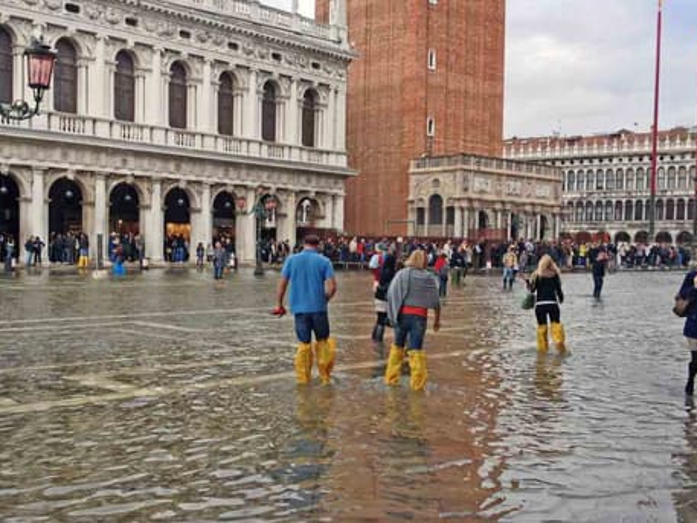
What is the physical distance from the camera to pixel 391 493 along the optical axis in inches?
222

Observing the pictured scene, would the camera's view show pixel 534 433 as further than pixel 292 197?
No

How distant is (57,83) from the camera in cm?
3656

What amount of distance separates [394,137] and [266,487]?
1957 inches

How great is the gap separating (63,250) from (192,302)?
1843cm

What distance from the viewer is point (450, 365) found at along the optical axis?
11.2m

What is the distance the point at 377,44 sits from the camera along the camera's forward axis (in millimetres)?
55357

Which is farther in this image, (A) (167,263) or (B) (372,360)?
(A) (167,263)

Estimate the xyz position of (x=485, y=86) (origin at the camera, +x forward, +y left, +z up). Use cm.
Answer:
(5733, -870, 1111)

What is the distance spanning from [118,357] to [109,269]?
80.1 ft

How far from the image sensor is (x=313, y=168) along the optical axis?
4596 centimetres

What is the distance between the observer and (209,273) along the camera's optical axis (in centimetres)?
3469

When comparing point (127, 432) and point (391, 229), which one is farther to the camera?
point (391, 229)

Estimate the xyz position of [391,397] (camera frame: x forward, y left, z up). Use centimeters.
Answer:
(889, -42, -133)

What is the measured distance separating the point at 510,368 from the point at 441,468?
5057mm

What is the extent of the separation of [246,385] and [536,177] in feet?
155

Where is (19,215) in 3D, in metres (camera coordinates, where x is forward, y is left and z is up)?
(36.58, 13.23, 1.84)

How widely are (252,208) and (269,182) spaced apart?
60.7 inches

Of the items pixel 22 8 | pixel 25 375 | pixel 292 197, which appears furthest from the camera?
pixel 292 197

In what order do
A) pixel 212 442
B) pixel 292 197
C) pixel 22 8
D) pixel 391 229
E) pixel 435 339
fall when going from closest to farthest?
pixel 212 442 → pixel 435 339 → pixel 22 8 → pixel 292 197 → pixel 391 229

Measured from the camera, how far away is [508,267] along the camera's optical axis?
28.0 metres

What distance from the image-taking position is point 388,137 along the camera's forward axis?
2164 inches

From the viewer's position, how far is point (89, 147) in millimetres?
36792
